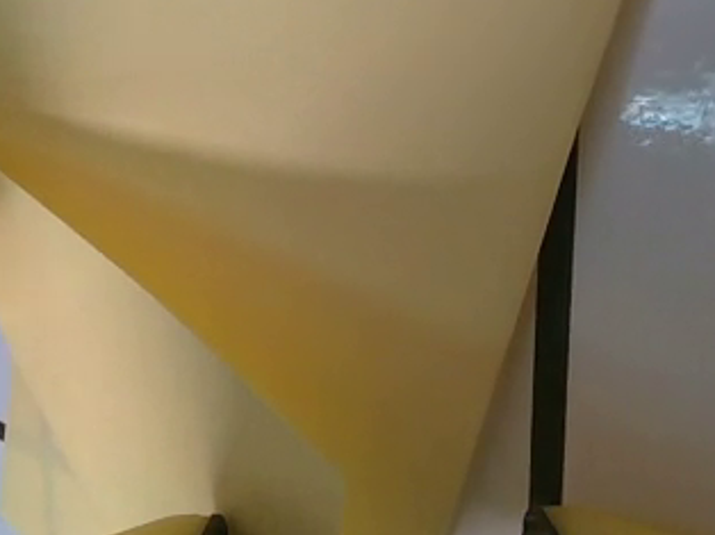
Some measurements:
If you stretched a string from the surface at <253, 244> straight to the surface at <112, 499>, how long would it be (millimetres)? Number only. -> 56
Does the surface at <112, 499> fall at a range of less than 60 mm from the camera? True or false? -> false
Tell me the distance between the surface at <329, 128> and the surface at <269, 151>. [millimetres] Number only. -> 9
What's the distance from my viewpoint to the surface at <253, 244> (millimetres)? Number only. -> 113
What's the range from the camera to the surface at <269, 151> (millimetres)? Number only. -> 108
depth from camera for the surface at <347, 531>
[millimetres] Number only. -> 114
